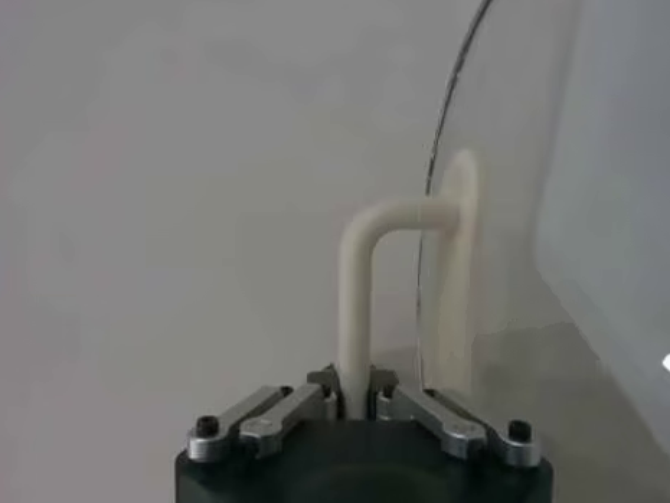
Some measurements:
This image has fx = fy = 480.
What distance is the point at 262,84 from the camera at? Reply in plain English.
The distance from the camera to the point at 262,84 is 0.470m.
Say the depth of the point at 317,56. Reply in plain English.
Along the camera's viewing axis, the point at 317,56 is 0.455m out.
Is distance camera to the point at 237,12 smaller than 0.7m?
Yes
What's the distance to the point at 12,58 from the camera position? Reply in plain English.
Measured from the camera, the point at 12,58 is 0.452m away.
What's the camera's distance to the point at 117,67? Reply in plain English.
The picture puts the point at 117,67 at a depth of 0.463m.
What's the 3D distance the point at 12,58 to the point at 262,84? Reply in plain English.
The distance from the point at 12,58 to the point at 262,84 is 0.241m.
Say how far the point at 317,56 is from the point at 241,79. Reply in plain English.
The distance of the point at 317,56 from the point at 241,79 is about 0.079m.
